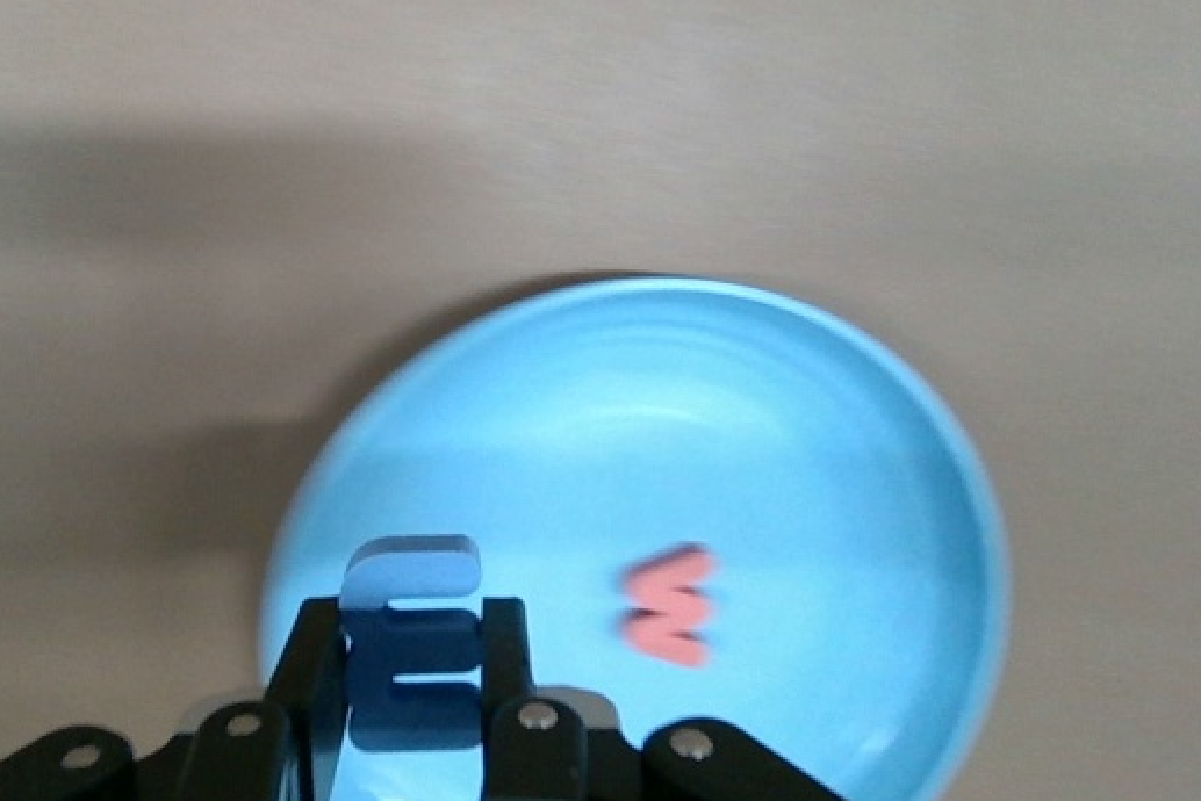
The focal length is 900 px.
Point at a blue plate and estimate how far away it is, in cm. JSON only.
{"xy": [635, 439], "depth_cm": 24.6}
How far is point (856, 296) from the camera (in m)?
0.249
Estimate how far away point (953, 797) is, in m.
0.281
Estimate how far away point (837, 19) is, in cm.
23.5
